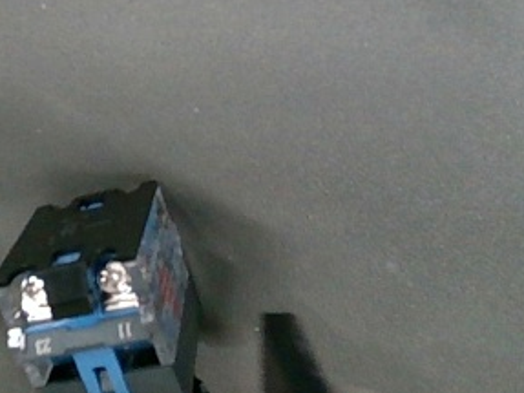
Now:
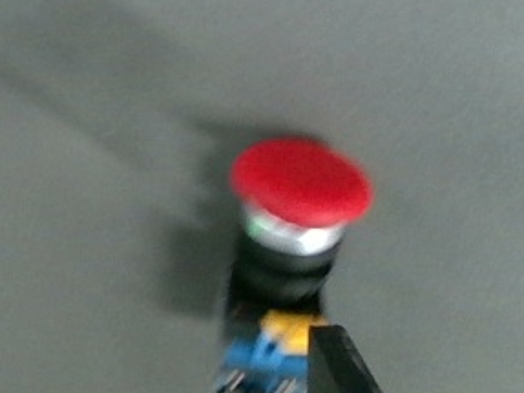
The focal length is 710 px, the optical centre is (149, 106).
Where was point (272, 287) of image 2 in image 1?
moved
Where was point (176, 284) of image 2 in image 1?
out of view
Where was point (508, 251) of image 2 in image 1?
out of view
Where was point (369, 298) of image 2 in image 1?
out of view
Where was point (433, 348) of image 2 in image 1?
out of view
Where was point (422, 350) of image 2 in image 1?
out of view
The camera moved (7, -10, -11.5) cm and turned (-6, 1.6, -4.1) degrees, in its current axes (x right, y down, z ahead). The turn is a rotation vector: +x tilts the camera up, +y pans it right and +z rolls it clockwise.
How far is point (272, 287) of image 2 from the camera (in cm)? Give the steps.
Match in image 1: it moved, so can't triangulate
Depth ≈ 20.4 cm
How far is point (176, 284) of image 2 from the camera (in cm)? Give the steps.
Match in image 1: out of view, so can't triangulate
Depth ≈ 24.6 cm
